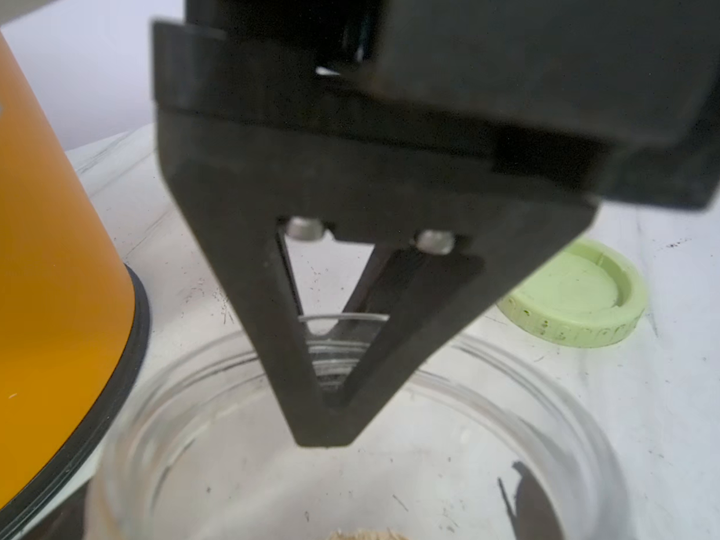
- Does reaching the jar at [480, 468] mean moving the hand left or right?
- Right.
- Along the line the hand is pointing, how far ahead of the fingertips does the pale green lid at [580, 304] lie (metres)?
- Around 0.126 m.
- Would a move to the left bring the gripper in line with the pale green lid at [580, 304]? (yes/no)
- No.
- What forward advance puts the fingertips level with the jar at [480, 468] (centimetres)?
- Around 5.0 cm.
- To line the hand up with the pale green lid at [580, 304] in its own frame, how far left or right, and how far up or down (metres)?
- Right: 0.141 m; down: 0.029 m.
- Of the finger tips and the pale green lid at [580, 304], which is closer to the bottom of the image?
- The finger tips.
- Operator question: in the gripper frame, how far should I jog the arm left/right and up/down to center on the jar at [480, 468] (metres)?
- Right: 0.064 m; down: 0.060 m.
